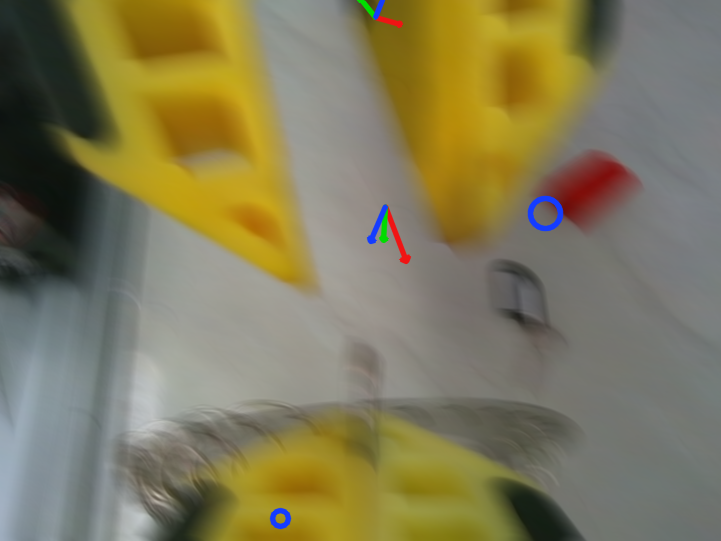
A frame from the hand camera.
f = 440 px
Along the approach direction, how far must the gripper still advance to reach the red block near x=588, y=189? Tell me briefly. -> That'd be 27.1 cm.
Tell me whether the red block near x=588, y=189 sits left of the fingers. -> No
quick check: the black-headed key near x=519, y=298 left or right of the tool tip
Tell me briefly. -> Should be right.
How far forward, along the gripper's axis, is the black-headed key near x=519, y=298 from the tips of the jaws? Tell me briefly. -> About 20.3 cm along the axis.
